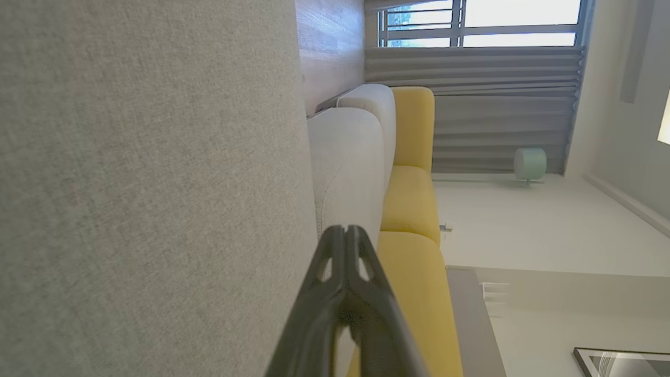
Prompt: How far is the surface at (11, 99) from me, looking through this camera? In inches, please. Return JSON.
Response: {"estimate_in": 3.8}

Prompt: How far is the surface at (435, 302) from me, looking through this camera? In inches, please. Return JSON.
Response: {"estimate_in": 49.3}

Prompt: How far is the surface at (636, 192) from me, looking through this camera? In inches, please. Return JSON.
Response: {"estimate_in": 108.7}

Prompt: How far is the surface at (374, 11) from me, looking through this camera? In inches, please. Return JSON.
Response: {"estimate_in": 134.1}

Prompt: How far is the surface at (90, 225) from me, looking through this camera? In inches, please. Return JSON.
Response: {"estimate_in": 4.7}

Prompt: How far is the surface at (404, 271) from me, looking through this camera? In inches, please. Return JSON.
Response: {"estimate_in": 56.4}

